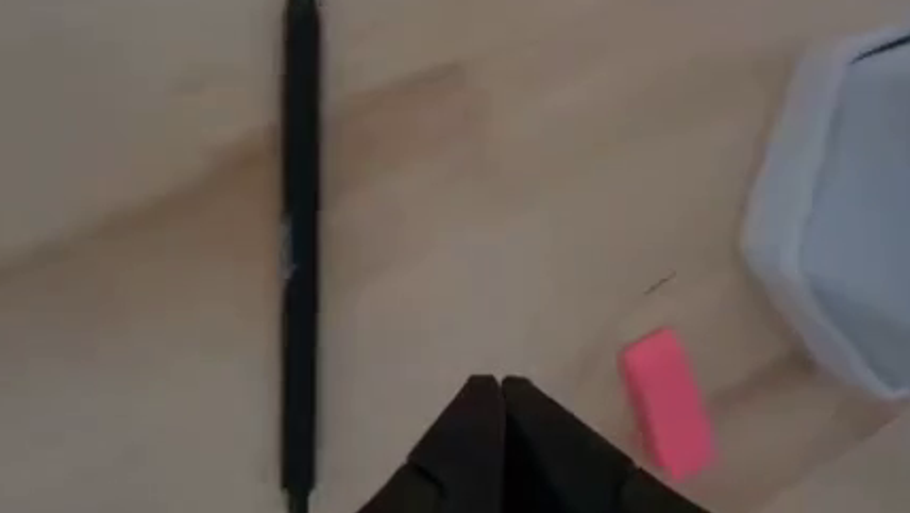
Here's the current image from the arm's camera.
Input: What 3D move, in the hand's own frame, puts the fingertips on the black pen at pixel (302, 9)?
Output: Move 4.6 cm left, 6.4 cm up and 9.3 cm forward.
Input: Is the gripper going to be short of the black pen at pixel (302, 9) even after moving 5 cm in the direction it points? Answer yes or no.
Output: Yes
